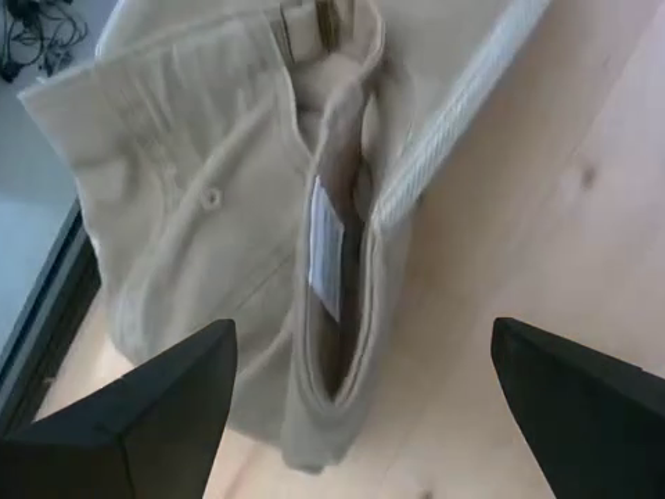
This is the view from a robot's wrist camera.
measured distance the white label seen at (326, 257) to the surface at (287, 97)	3.2 in.
point-to-point distance the surface at (524, 72)–the surface at (574, 265)	2.6 in.
the surface at (574, 265) depth (from camera)	5.4 in.
the white label seen at (326, 257) distance from lens	4.5 in.
the surface at (248, 277) distance from the surface at (514, 112)	4.3 in.
